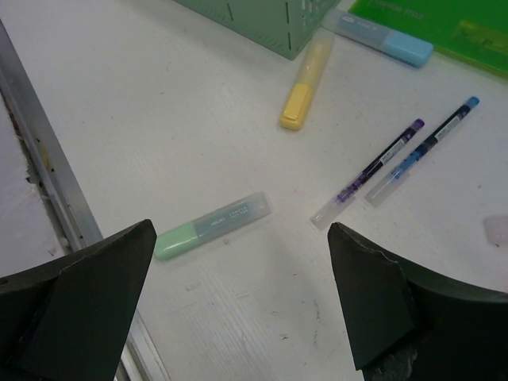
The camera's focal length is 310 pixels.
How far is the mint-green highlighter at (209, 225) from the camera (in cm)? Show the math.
True size ≈ 2.4 cm
Endpoints: (205, 215), (215, 237)
Apparent size = √((215 − 205)² + (237 − 215)²) = 24 px
Distance = focal length × true size / apparent size = 310 × 2.4 / 24 = 31.0 cm
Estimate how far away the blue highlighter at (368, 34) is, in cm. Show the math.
True size ≈ 11.7 cm
Endpoints: (325, 18), (429, 57)
Apparent size = √((429 − 325)² + (57 − 18)²) = 111 px
Distance = focal length × true size / apparent size = 310 × 11.7 / 111 = 32.7 cm
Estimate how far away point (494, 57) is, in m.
0.298
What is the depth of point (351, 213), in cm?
28.7
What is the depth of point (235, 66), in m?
0.354
